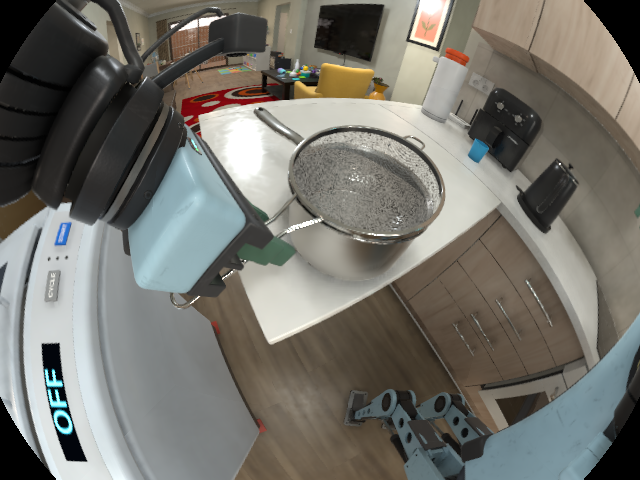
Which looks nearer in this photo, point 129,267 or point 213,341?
point 129,267

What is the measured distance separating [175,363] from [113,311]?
0.216 meters

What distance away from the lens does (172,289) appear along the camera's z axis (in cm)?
7.2

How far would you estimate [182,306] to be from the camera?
0.467ft

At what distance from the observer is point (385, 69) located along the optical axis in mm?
2145

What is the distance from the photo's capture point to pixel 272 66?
11.995 ft

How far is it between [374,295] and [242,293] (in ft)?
2.548

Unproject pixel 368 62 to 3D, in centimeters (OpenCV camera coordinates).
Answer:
(70.1, -256.4, 230.3)

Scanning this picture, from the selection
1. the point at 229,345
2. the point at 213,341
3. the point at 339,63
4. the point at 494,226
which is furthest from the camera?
the point at 339,63

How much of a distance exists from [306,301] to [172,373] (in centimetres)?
36.9

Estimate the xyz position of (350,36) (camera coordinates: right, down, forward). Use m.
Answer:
(0.459, -3.063, 2.177)

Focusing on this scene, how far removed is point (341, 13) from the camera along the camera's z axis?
2014 mm

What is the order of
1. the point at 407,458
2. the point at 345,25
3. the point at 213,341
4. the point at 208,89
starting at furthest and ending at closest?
the point at 208,89
the point at 345,25
the point at 213,341
the point at 407,458

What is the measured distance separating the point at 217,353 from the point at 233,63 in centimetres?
846.1

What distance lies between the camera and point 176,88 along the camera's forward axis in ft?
11.773

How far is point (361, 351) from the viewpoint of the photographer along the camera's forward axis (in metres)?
1.033

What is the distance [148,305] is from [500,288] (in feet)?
3.452

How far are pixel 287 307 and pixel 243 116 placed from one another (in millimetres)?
541

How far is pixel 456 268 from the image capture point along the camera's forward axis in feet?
2.435

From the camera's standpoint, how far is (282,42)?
4.673 m

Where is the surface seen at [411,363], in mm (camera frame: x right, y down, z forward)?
(522, 704, 1008)

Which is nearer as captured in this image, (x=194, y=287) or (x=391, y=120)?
(x=194, y=287)
